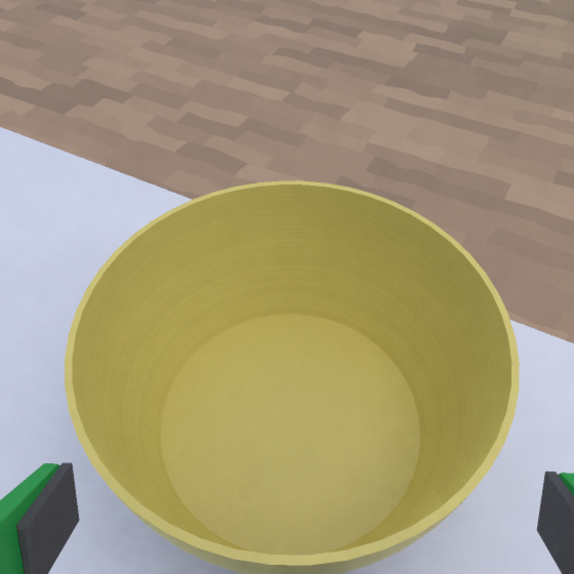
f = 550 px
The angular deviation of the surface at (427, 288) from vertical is 10 deg.
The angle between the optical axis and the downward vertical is 39 deg.
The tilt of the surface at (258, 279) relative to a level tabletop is 72 deg.
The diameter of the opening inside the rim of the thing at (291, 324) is 0.151 m.
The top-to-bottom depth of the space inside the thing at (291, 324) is 0.073 m.
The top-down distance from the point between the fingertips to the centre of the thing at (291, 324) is 0.076 m.
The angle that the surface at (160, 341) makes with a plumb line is 19 deg.
